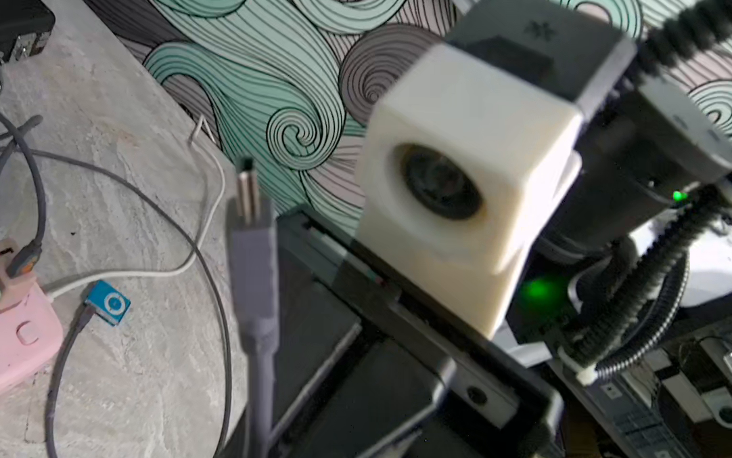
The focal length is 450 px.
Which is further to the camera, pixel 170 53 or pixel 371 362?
pixel 170 53

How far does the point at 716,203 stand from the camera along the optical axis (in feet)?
0.562

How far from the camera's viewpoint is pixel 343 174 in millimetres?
791

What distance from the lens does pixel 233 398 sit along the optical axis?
50.4cm

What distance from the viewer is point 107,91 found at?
0.580m

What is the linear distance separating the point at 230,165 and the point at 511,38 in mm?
671

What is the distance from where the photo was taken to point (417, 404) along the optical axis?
4.92 inches

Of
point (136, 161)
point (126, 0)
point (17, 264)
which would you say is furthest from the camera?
point (126, 0)

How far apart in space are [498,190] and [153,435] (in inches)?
17.36

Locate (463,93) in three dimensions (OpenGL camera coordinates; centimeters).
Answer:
(1.7, 2.3, -8.7)

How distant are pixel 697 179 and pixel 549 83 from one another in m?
0.101

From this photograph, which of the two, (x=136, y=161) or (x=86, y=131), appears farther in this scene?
(x=136, y=161)

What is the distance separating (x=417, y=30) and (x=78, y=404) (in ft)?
1.997

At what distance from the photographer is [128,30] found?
71.2 cm

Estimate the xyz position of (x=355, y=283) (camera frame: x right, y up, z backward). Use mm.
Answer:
(-4, -16, -145)

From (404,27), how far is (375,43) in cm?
4.5

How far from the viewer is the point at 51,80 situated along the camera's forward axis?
51.1cm

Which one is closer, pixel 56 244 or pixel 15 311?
pixel 15 311

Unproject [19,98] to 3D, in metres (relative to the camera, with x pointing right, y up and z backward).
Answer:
(-0.406, 0.143, -0.464)

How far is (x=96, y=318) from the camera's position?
0.418 metres

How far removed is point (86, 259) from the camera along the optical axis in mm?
439

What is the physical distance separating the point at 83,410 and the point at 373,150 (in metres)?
0.411

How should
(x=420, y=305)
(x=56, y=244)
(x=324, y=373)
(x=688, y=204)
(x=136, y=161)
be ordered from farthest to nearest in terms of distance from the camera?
(x=136, y=161) > (x=56, y=244) > (x=688, y=204) > (x=420, y=305) > (x=324, y=373)
